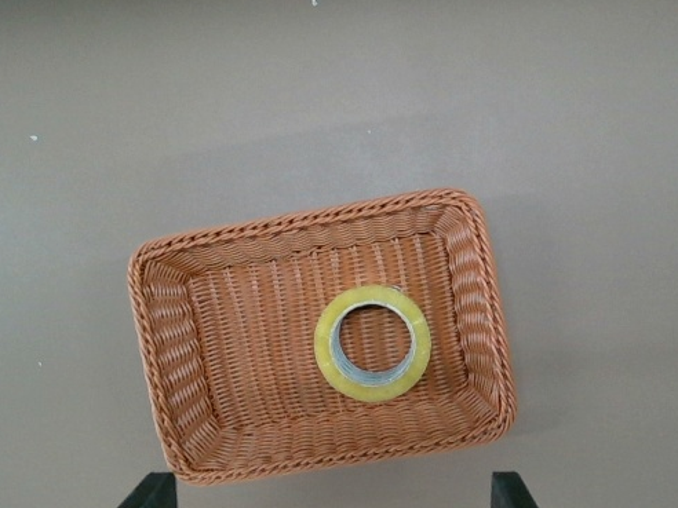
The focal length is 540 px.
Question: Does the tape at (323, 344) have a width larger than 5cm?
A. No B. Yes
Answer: B

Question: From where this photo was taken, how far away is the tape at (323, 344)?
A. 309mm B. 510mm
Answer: B

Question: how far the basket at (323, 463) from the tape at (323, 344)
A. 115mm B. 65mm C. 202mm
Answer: A

